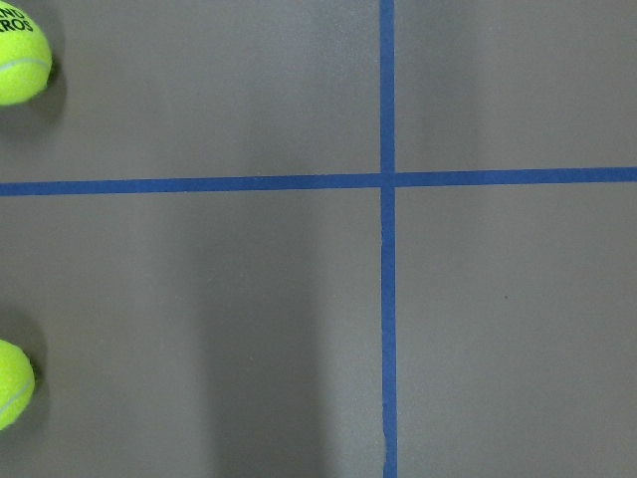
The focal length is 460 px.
Q: Please give distance of the surface at (359, 409) from the surface at (626, 87).
A: Approx. 29.1 centimeters
Q: does the surface at (3, 279) sit further than 50 centimeters away from the lens
(Y/N)
A: N
Q: depth from camera for the surface at (337, 129)
A: Approx. 33.0 centimeters
